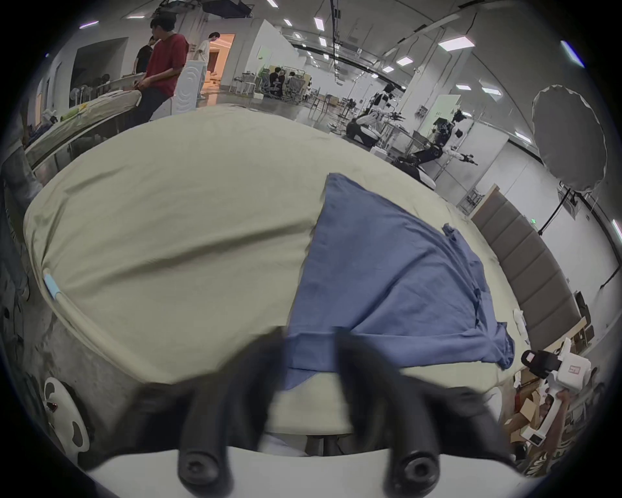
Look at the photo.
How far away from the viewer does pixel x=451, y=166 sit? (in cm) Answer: About 254 cm from the camera.
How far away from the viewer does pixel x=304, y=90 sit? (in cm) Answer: That's 463 cm.
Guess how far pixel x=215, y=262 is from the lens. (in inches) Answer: The depth is 7 in.
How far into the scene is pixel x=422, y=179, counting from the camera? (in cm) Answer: I'd say 220 cm.
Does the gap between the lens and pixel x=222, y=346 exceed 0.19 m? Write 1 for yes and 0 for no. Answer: 0
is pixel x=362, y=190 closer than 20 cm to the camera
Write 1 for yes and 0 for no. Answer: 0
